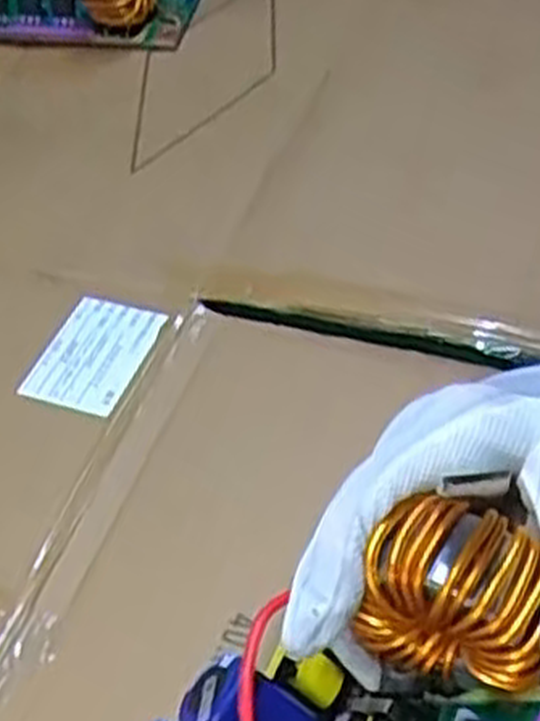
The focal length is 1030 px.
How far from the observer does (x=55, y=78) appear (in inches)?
26.79

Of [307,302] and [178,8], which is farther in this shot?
[178,8]

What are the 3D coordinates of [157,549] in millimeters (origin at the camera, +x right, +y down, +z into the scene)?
(-48, 80, 438)

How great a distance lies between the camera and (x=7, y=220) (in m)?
0.599

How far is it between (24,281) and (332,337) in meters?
0.174

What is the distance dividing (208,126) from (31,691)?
0.349m

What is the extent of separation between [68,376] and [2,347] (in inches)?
1.79

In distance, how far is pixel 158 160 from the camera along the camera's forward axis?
0.612m

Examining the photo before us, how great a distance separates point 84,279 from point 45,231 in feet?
0.164

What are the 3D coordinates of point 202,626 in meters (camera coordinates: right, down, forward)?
(-0.027, 0.108, 0.415)

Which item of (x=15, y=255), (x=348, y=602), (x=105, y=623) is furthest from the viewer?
(x=15, y=255)

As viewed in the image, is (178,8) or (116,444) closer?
(116,444)

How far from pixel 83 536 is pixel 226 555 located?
63 millimetres

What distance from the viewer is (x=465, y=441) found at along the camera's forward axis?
30.0cm

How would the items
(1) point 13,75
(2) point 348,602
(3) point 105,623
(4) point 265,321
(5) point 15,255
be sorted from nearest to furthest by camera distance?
(2) point 348,602
(3) point 105,623
(4) point 265,321
(5) point 15,255
(1) point 13,75

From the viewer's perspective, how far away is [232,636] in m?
0.408

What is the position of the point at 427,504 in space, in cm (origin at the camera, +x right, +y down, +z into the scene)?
(4.5, 4.1, 29.2)

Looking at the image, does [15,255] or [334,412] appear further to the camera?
[15,255]

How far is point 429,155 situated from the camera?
0.846 metres

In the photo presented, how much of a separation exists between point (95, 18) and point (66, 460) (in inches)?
13.15

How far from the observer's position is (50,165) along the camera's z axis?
62.5 centimetres

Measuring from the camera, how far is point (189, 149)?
2.018 feet

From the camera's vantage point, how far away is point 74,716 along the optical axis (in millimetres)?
394
